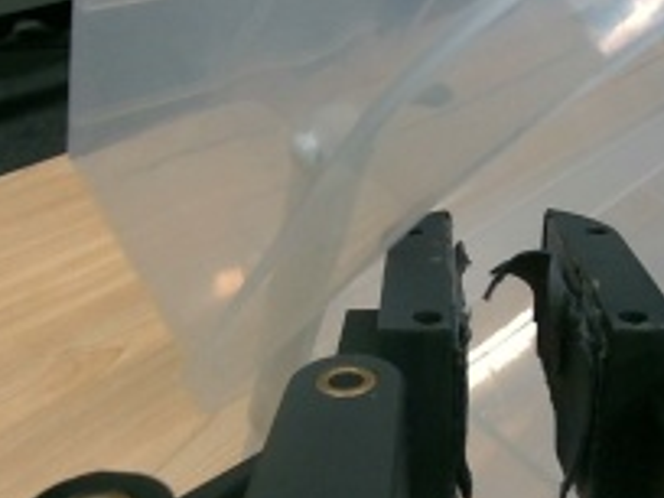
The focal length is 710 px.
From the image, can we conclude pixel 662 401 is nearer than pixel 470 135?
Yes

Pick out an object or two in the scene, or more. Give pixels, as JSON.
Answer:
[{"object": "lid", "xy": [294, 105]}]

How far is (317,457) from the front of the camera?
65mm

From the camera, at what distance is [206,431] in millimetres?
335

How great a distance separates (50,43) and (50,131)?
45.1 cm

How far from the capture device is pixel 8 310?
1.304ft

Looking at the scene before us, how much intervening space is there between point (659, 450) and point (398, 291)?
0.04 meters

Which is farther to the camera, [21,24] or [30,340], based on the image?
[21,24]

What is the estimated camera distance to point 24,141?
171.1cm

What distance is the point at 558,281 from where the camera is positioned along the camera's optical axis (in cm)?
9.8

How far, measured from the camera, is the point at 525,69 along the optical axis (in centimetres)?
9.3

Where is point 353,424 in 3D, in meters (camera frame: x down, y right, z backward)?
(0.017, 0.002, -0.069)

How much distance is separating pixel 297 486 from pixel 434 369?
25mm

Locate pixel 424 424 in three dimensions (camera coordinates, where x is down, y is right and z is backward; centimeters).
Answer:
(2.0, 1.1, -8.1)

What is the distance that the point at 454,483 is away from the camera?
0.08 meters

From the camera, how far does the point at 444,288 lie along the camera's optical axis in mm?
89

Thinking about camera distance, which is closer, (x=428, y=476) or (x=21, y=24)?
(x=428, y=476)
